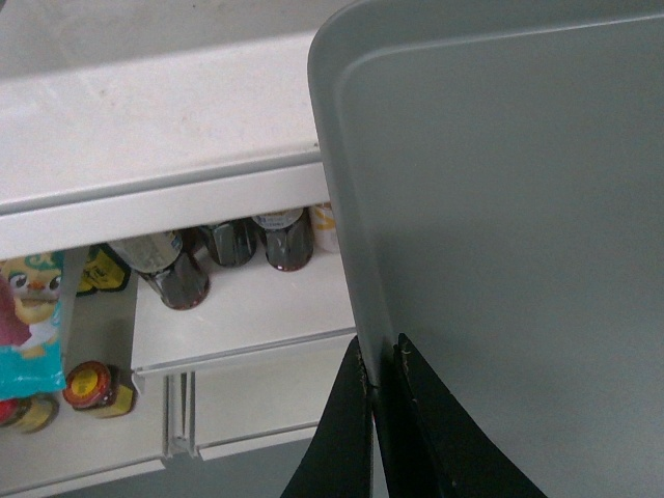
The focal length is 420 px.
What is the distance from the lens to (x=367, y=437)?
6.9cm

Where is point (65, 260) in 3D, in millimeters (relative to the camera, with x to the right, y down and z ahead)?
(-340, 7, 520)

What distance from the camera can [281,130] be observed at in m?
0.284

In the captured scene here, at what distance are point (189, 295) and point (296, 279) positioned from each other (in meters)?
0.138

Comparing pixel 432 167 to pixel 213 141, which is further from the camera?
pixel 213 141

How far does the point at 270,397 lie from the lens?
2.449ft

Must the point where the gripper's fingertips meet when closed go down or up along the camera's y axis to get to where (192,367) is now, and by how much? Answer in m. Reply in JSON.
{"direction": "down", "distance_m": 0.120}

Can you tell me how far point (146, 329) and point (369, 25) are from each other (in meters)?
0.509

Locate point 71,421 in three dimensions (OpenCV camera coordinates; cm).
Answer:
(-47.0, 29.2, 73.0)

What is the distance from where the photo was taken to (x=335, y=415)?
0.072 metres

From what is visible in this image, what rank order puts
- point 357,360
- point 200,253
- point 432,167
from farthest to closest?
point 200,253 → point 432,167 → point 357,360

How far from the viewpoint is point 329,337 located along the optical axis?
1.744 ft

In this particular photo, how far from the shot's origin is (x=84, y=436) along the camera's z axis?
71.7 cm

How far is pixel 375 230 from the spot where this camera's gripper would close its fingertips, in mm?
35

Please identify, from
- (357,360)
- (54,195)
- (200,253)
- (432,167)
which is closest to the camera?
(357,360)

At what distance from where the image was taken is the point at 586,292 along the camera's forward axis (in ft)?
0.351

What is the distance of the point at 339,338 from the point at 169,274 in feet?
0.721

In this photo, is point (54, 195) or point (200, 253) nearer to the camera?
point (54, 195)

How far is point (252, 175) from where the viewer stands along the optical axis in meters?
0.269

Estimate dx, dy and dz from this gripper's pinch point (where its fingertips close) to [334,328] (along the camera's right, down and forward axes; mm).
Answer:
(-15, 69, 428)

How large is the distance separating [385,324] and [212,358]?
0.465 metres

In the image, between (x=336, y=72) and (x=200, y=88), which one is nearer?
(x=336, y=72)

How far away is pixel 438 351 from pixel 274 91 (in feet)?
0.854

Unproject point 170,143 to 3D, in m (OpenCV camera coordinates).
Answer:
(-0.114, -0.076, 0.284)

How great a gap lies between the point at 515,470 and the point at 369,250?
0.067 metres

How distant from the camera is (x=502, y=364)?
0.101 meters

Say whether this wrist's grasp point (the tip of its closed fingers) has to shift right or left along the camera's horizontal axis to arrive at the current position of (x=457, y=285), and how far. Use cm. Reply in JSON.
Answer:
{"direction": "right", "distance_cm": 2.2}
